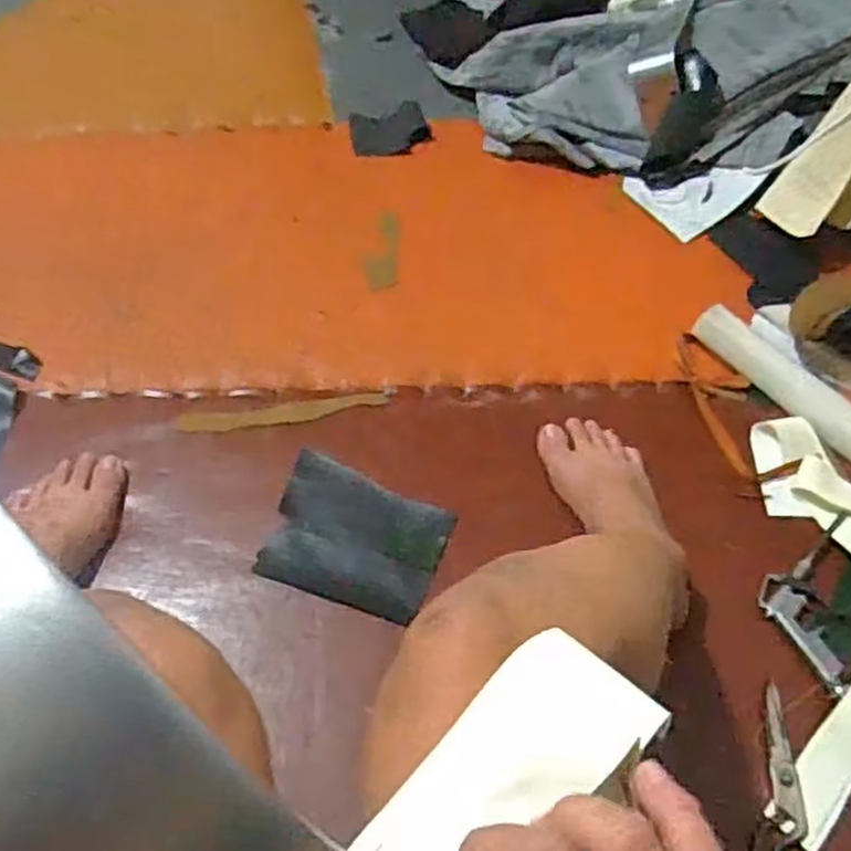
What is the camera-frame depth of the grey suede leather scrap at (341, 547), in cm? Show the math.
Edges: (278, 506), (436, 572)
True size across the line of sight ≈ 16.7 cm
Size in pixels = √((436 - 278)² + (572 - 506)²) = 171 px
Focal length ≈ 820 px
Distance from the camera = focal length · true size / size in pixels = 820 · 16.7 / 171 = 80.1 cm
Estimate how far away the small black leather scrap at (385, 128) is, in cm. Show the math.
Edges: (351, 142), (428, 123)
True size across the line of sight ≈ 11.4 cm
Size in pixels = √((428 - 351)² + (142 - 123)²) = 79 px
Distance from the camera = focal length · true size / size in pixels = 820 · 11.4 / 79 = 118.3 cm
